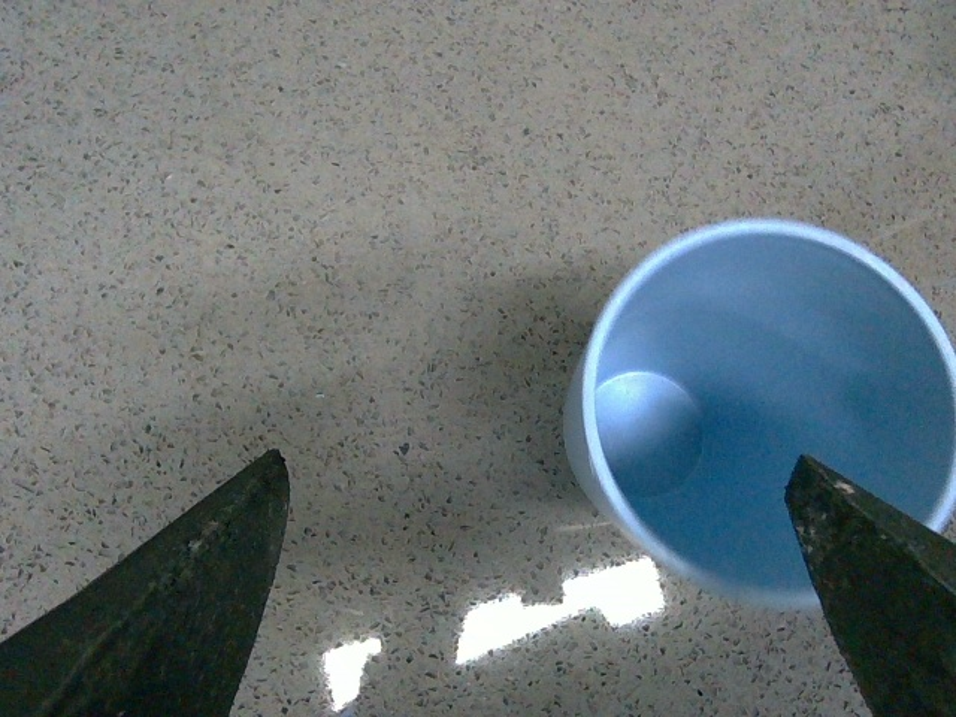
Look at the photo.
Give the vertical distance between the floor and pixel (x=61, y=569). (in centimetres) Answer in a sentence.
It's 0.0 cm up.

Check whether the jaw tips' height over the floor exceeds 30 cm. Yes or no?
no

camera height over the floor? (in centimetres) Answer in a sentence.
The camera is at 21.7 cm.

